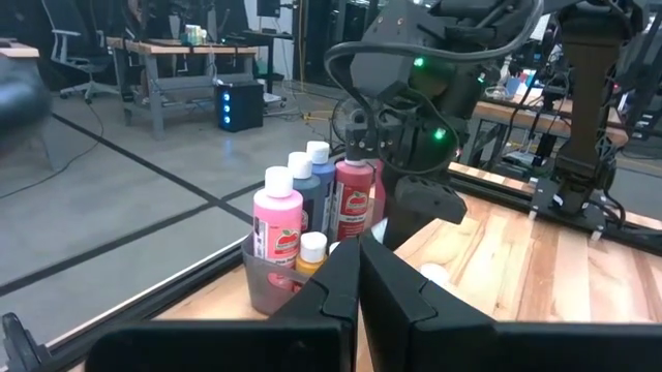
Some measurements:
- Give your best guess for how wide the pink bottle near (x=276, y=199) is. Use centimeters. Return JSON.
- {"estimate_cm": 4.7}
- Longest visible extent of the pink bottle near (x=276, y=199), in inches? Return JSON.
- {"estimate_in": 3.9}
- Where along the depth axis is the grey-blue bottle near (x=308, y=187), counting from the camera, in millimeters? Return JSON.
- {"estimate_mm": 370}
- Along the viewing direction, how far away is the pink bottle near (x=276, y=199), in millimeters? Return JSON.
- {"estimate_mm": 326}
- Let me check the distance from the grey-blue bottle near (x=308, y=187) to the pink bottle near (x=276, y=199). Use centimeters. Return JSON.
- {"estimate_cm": 5.4}
